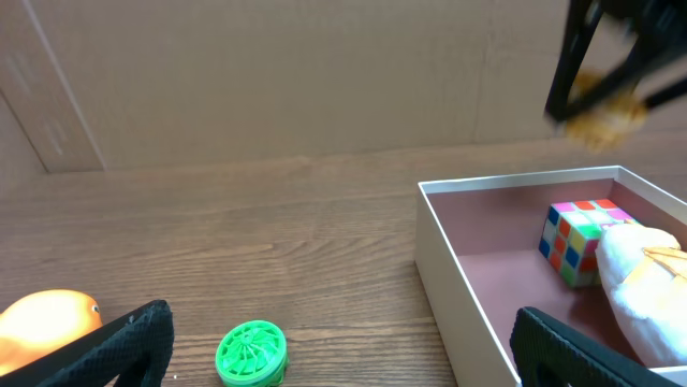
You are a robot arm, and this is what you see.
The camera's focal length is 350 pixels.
the cube @ 578,219 horizontal side vs hand: Right.
vertical error from the gripper axis to the green wheel @ 251,359, wrist view: Down 14.3 cm.
the green wheel @ 251,359 lateral position vs fingertips: Left 6.5 cm.
fingertips to the green wheel @ 251,359 along approach axis: 10.0 cm.
